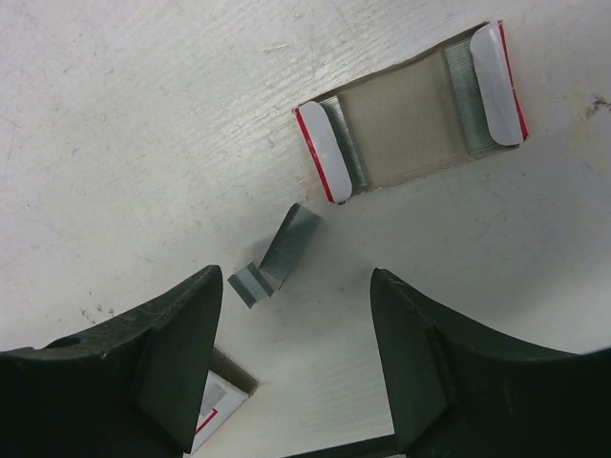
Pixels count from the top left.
the point at (x=141, y=323) range from camera = 8.6 centimeters.
the point at (x=147, y=227) z-depth = 17.6 centimeters.
the point at (x=141, y=323) to the point at (x=347, y=81) straight line = 10.4 centimeters.
the point at (x=120, y=415) observed depth = 6.6 centimeters.
